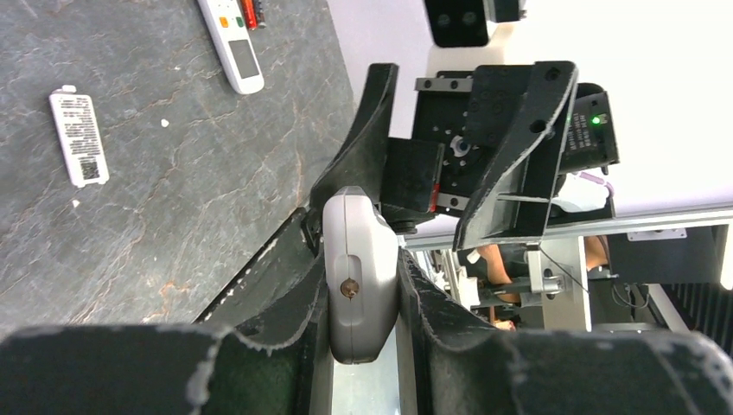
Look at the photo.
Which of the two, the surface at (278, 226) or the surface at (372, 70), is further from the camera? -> surface at (278, 226)
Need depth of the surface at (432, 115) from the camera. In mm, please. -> 270
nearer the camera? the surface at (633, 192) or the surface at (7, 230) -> surface at (7, 230)
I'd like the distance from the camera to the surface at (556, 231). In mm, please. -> 810
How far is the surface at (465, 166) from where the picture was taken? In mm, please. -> 259
